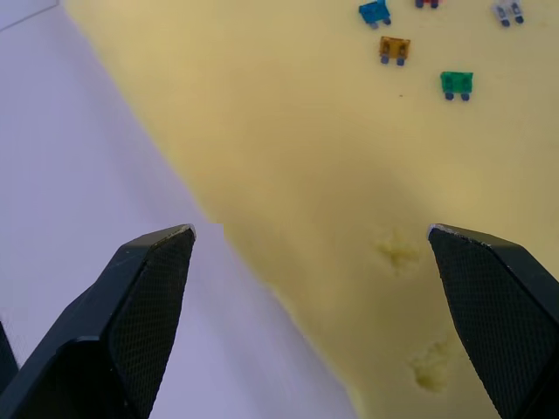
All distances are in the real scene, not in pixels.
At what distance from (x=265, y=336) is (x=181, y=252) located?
0.107 m

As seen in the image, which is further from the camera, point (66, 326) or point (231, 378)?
point (231, 378)

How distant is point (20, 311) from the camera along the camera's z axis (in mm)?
207

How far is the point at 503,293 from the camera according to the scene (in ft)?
0.222

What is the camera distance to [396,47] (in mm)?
200

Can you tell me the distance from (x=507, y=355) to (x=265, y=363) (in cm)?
13.4

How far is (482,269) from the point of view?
7.5 centimetres

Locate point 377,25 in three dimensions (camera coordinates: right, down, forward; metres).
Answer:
(0.061, -0.112, 0.210)

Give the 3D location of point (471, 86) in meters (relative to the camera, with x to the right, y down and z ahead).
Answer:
(0.106, -0.067, 0.187)

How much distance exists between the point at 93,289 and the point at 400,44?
0.206 metres

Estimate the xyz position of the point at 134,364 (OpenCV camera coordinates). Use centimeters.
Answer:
(-2.6, 2.9, 6.3)

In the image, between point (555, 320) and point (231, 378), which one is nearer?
point (555, 320)

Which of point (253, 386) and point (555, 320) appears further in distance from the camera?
point (253, 386)

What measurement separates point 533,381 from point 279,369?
13.6cm

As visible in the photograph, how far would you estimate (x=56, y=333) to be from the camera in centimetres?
5.6

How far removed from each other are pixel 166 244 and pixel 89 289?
2.0 centimetres

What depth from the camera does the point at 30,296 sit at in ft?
0.688

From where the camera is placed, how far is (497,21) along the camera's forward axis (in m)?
0.212

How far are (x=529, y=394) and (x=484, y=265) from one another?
2.5cm

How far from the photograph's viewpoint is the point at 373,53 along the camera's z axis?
0.676 ft

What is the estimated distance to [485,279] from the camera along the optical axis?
7.3cm
